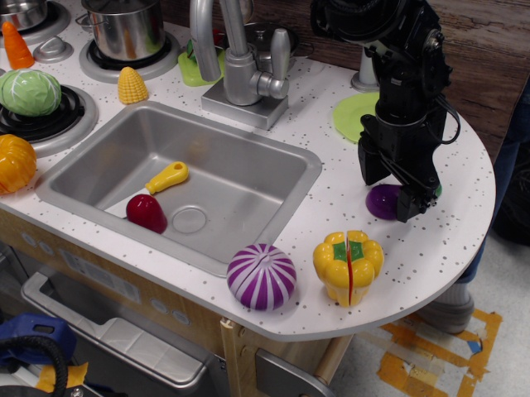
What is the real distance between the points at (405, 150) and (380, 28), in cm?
15.4
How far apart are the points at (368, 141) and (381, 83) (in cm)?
8.8
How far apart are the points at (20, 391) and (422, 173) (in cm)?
31.7
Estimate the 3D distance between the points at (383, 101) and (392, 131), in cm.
2.7
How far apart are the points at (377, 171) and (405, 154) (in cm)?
7.1
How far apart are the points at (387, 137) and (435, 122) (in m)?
0.038
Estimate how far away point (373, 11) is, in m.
0.271
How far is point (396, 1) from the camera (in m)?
0.270
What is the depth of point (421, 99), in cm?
37.6
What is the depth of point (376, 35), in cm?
28.1
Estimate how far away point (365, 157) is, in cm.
46.3
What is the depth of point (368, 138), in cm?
45.8
